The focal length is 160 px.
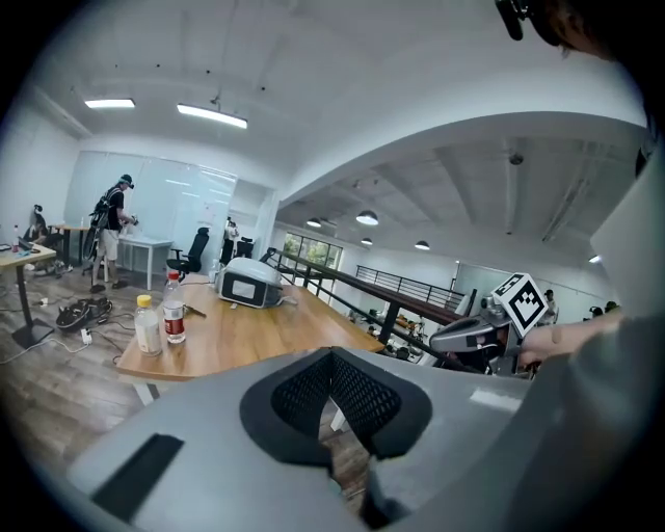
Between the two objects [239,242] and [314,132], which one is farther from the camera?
[239,242]

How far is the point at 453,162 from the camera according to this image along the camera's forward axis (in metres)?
2.342

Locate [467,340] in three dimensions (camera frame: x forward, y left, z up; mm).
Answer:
(184, -208, -111)

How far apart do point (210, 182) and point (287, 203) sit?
1.789m

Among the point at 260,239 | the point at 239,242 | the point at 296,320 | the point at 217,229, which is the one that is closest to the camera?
the point at 296,320

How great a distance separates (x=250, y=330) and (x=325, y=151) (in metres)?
2.472

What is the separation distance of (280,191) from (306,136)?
1.386m

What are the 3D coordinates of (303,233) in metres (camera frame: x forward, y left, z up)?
(6.799, 1.213, 1.532)

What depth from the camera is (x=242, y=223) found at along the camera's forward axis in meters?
5.186

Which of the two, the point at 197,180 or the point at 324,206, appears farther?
the point at 324,206

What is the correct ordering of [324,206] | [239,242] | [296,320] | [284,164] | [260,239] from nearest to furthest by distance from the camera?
[296,320] < [284,164] < [260,239] < [239,242] < [324,206]

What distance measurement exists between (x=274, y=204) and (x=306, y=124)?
186.9cm

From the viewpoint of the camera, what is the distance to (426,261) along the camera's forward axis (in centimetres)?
611.5

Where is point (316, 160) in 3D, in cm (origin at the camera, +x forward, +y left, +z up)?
(225.0, 24.2, 173.8)

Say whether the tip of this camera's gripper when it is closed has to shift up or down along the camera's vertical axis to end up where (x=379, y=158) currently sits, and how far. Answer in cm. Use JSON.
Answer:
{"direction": "up", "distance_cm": 111.3}

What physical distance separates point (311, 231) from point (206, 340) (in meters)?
6.724

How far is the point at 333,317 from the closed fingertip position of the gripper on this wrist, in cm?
88.3

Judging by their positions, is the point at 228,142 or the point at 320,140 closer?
the point at 320,140

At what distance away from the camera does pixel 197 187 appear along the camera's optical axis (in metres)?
2.491

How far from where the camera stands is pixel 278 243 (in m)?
6.505

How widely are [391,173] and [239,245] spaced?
4.681 meters

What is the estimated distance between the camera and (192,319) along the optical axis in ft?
1.676

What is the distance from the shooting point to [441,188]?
10.918 feet

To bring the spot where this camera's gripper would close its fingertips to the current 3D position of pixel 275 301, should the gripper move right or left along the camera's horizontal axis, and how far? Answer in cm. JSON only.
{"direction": "left", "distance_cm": 34.0}

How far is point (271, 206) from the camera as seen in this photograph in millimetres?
3446

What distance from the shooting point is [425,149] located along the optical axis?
3.229 feet

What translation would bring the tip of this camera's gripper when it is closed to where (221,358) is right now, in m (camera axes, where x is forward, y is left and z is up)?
(0.279, 0.347, -0.229)
